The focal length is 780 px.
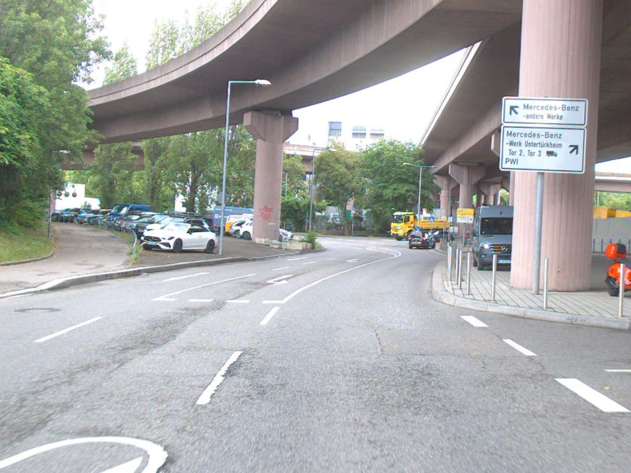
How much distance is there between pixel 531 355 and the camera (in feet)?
32.2

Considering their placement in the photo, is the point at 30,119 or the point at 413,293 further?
the point at 30,119

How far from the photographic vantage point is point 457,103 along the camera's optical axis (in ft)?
233

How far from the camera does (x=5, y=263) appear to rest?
2397 cm

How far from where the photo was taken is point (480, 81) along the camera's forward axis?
58.2m

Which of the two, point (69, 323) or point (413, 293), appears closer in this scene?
point (69, 323)

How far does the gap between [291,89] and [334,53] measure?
7.57 meters

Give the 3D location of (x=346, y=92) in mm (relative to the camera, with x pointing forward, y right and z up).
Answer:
(48646, 1958, 8579)

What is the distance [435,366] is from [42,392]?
4.21m

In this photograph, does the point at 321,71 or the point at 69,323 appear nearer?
the point at 69,323

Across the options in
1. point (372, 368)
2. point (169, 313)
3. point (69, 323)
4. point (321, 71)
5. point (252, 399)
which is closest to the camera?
point (252, 399)

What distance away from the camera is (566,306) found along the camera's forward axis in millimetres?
15029

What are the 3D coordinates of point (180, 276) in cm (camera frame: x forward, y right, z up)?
(2592, -443, -124)

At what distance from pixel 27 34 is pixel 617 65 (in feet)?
87.7

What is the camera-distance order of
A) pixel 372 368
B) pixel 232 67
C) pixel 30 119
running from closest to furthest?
pixel 372 368 → pixel 30 119 → pixel 232 67

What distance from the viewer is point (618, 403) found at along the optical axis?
7034 millimetres

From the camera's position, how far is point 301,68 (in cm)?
4763

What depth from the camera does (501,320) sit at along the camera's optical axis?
13.6 m

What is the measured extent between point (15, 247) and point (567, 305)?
19.1 meters

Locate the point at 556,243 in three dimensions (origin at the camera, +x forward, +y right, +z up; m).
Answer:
(18.76, 5.90, -0.16)

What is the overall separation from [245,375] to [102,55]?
28936 mm

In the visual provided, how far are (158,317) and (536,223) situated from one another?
390 inches

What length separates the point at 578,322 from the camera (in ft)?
44.5
